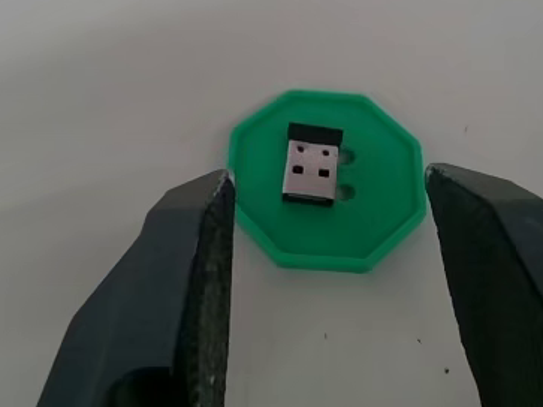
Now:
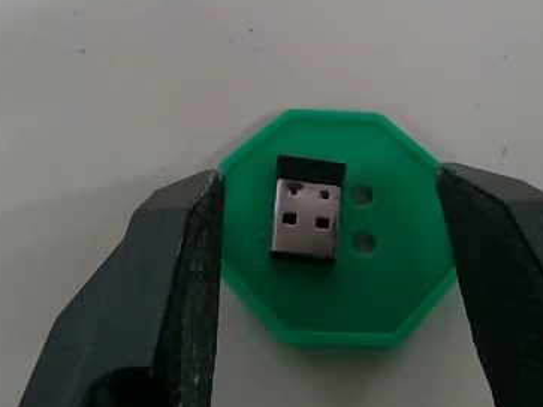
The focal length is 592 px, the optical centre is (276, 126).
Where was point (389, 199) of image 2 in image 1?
[369, 160]
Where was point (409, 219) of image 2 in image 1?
[384, 174]
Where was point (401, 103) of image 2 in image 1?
[384, 89]
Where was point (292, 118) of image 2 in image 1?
[292, 97]
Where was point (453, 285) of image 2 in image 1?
[418, 224]
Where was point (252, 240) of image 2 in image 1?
[258, 186]
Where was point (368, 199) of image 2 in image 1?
[350, 160]
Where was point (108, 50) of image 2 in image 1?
[146, 43]
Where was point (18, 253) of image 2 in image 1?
[73, 194]
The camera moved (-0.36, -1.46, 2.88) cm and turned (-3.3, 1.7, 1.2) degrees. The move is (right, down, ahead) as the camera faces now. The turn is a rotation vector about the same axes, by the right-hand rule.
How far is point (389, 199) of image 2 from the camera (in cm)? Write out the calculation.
Match in image 1: (369, 160)
Lens distortion: small
Without the rotation = (369, 160) rotated by (3.3, -1.7, -1.2) degrees = (351, 124)
Disparity in y = 124 − 199 = -75 px
Pixels from centre = 124 − 126 = -2 px
Depth = (focal length × move down − pixels from centre × move ahead) / disparity = (592 × (-1.46) − (-2) × 2.88) / (-75) = (-864.32 − (-5.76)) / (-75) = -858.56 / (-75) = 11.4 cm
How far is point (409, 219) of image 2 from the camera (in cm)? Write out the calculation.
Match in image 1: (384, 174)
Lens distortion: small
Without the rotation = (384, 174) rotated by (3.3, -1.7, -1.2) degrees = (366, 138)
Disparity in y = 138 − 219 = -81 px
Pixels from centre = 138 − 126 = 12 px
Depth = (focal length × move down − pixels from centre × move ahead) / disparity = (592 × (-1.46) − 12 × 2.88) / (-81) = (-864.32 − 34.56) / (-81) = -898.88 / (-81) = 11.1 cm
